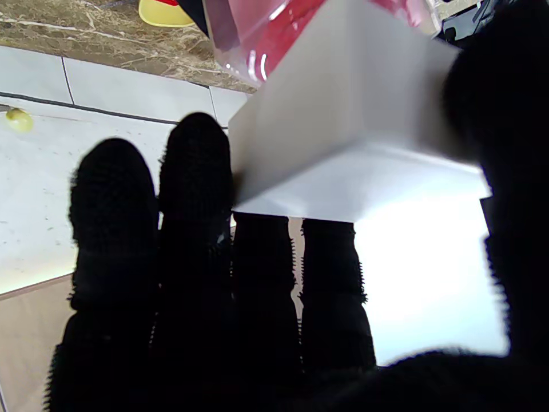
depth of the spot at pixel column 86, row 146 Maybe 62.0 cm.
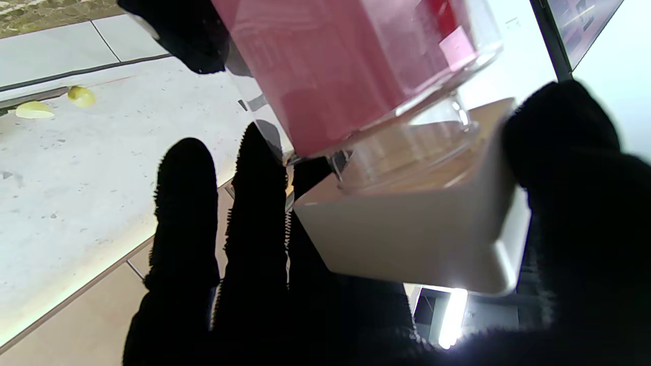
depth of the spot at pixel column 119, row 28 Maybe 60.6 cm.
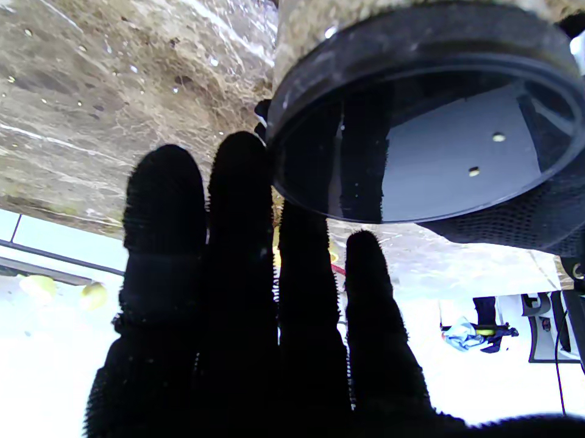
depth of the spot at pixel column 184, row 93 Maybe 20.6 cm.
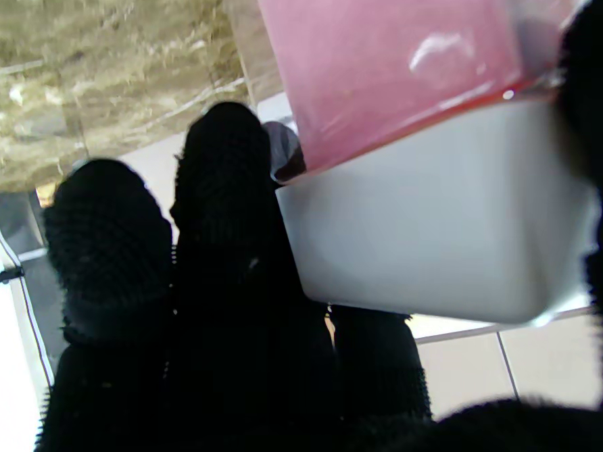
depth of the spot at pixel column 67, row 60 Maybe 24.0 cm.
